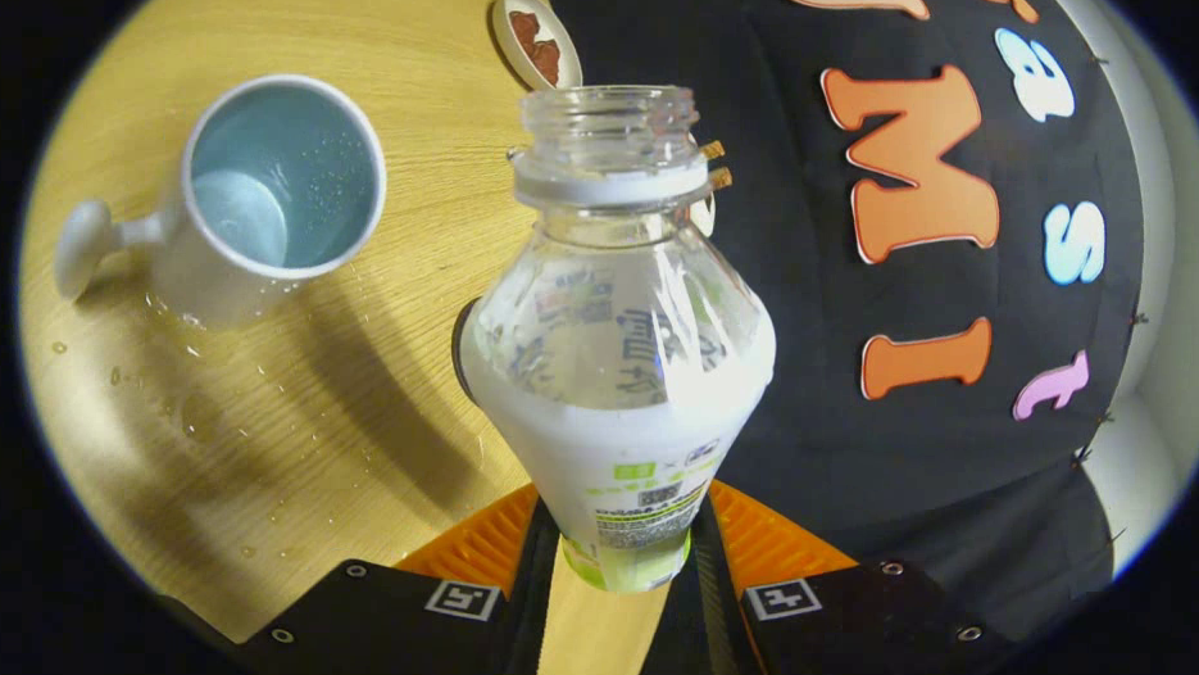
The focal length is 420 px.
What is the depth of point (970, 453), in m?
0.659
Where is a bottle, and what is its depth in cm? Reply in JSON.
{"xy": [617, 345], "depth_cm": 6.7}
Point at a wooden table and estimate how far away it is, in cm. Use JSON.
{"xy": [335, 410], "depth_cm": 18.6}
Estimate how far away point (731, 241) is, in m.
0.677
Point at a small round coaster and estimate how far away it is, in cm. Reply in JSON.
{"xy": [536, 36], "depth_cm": 44.4}
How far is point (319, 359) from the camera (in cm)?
18.5
